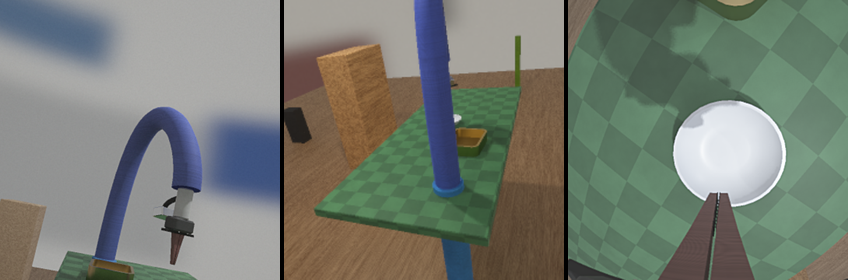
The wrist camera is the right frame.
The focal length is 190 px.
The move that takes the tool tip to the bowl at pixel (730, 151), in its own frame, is 0.01 m right, 0.00 m up and 0.09 m forward.
